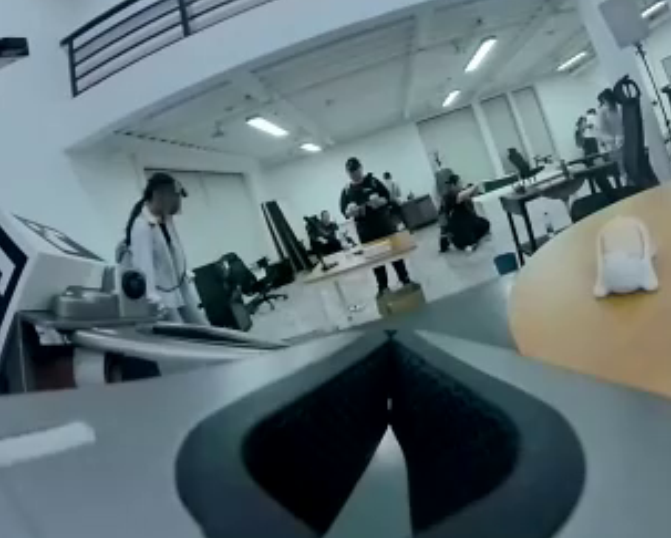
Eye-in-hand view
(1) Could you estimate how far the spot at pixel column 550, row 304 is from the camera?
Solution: ~17.2 in
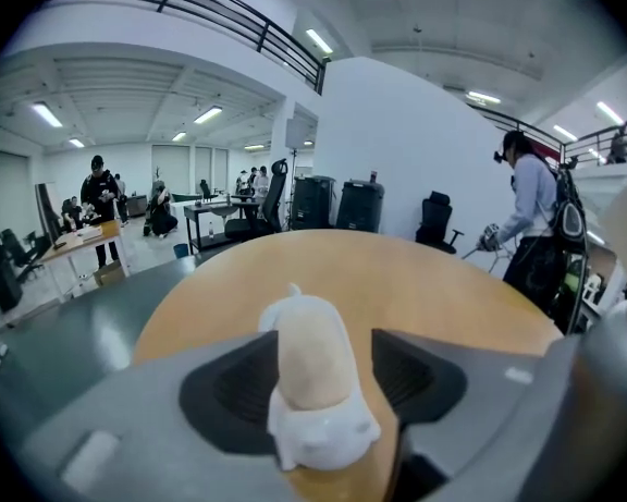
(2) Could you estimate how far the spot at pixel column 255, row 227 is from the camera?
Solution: ~55.2 in
